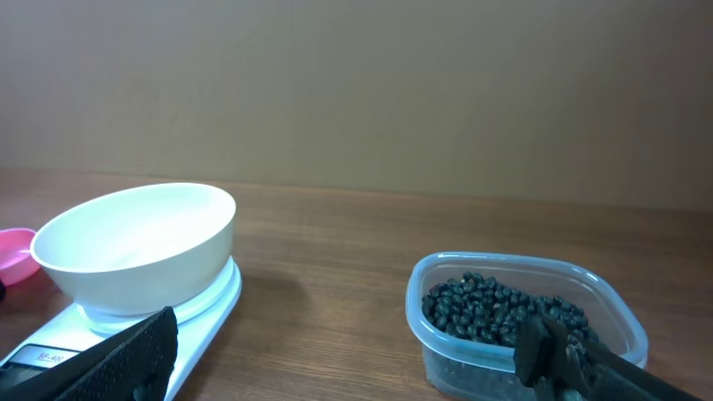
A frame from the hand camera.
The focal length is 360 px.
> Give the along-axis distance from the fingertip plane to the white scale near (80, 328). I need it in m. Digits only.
0.167
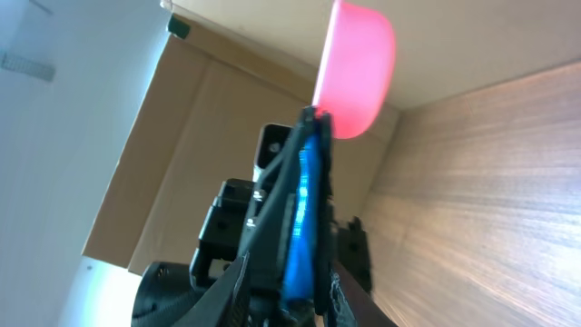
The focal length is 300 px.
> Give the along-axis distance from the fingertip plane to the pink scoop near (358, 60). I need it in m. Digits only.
0.072
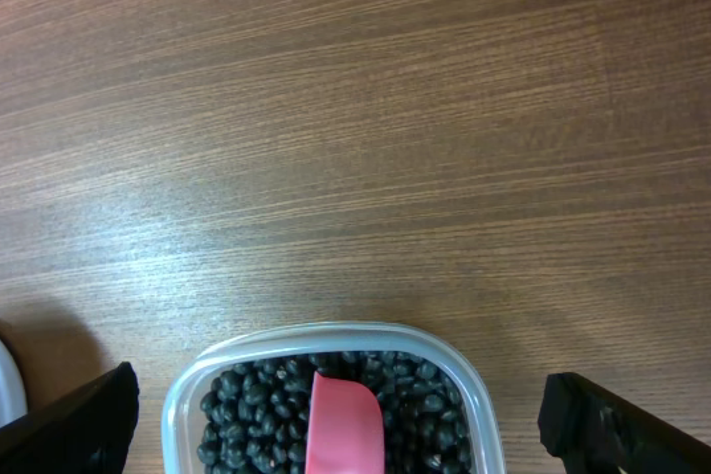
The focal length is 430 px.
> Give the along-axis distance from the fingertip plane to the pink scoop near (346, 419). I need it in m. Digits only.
0.063
